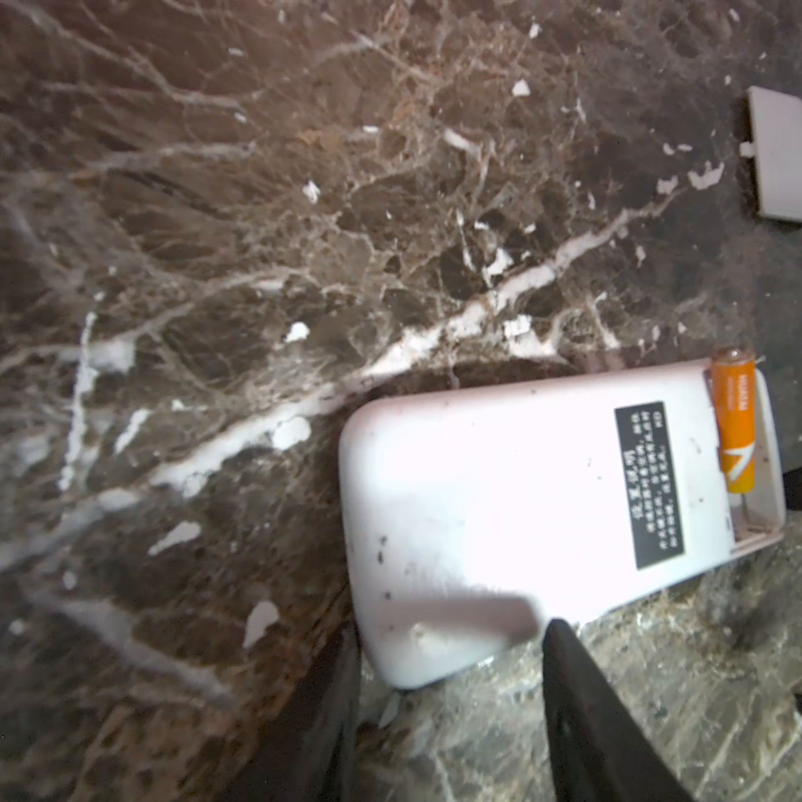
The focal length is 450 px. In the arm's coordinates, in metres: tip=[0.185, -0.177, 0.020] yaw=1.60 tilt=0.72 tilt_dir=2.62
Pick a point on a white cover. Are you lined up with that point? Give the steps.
White cover: pixel (781, 156)
Spot straight below the gripper: (443, 647)
Error right in the picture: about 0.145 m
Error up in the picture: about 0.144 m
Picture right, in the arm's axes = (cos(yaw), sin(yaw)) = (cos(1.60), sin(1.60)) = (-0.029, 1.000)
Picture up, in the arm's axes = (-sin(yaw), cos(yaw)) = (-1.000, -0.029)
Move = error right * picture right + error up * picture up = 0.145 * (-0.029, 1.000) + 0.144 * (-1.000, -0.029) = (-0.148, 0.141) m
Target = tip + move = (0.185, -0.177) + (-0.148, 0.141) = (0.037, -0.036) m
Length of the move = sqrt((-0.148)^2 + 0.141^2) = 0.204 m
Lined up (within 0.02 m)? 0.204 >= 0.02, so no
